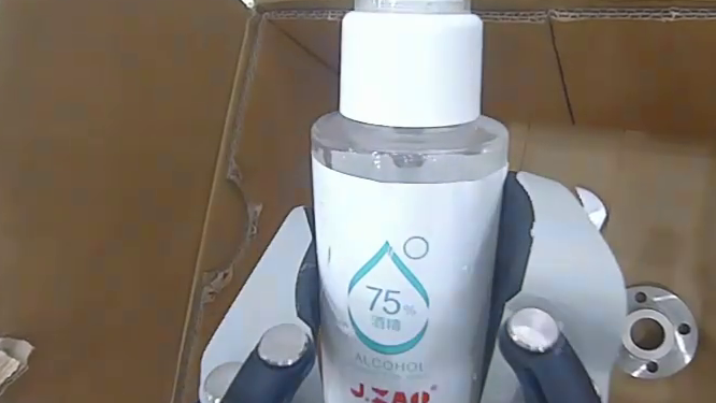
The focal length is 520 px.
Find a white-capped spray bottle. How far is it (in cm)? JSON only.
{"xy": [411, 167], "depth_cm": 9.5}
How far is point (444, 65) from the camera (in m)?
0.096
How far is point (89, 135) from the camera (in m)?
0.184
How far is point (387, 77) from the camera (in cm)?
9.6
